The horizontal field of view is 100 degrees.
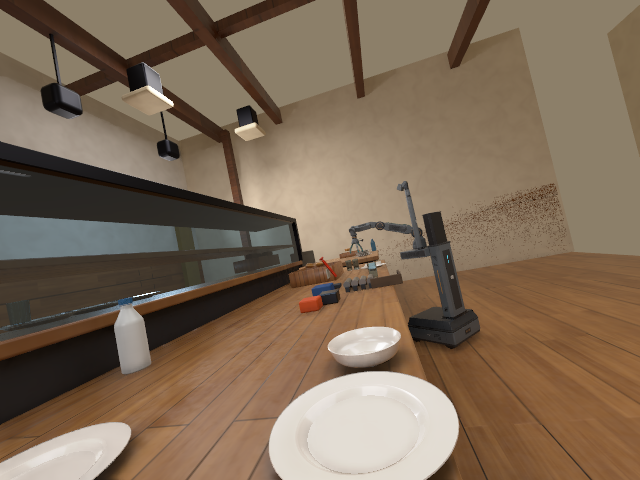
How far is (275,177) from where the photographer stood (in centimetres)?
749.3

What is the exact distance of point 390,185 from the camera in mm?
6846

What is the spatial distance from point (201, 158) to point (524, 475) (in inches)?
346.73

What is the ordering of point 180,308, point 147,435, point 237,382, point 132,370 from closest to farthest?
point 147,435, point 237,382, point 132,370, point 180,308

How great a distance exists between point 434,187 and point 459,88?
2.439 m

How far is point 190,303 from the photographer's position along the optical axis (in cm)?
151.9

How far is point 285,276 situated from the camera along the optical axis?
10.016 ft

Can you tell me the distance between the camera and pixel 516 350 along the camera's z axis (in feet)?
7.398

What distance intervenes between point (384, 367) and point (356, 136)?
7.130 m

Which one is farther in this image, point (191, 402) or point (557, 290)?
point (557, 290)

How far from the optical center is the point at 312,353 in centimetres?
77.7

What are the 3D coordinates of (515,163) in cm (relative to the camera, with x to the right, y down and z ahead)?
(454.7, -177.9, 625.8)

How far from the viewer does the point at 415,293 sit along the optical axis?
5.121 metres

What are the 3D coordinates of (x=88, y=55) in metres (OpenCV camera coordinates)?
(-3.588, -2.859, 4.170)

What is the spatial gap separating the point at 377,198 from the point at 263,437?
6.799 meters

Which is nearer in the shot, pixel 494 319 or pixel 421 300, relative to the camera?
pixel 494 319

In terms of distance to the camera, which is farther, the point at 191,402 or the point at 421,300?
the point at 421,300

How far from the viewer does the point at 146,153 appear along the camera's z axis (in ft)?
22.335

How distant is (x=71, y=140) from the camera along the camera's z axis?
5.079 m

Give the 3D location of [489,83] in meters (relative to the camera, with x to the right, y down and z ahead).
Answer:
(4.014, -3.706, 6.372)

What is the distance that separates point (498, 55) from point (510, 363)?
732.0cm

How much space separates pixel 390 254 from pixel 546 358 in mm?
4829

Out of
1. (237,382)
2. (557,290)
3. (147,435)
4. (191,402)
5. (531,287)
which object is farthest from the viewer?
(531,287)
